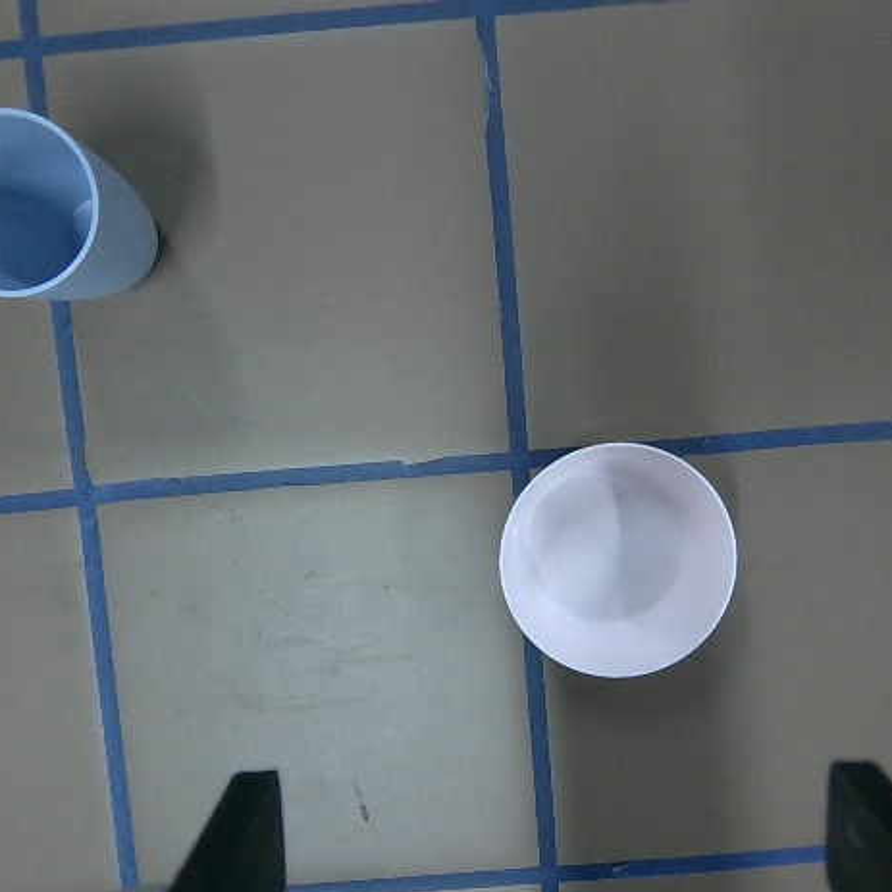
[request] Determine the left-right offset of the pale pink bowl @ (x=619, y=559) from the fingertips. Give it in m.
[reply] That's 0.064 m to the right.
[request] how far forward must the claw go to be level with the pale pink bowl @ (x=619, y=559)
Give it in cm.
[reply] Estimated 32.3 cm.
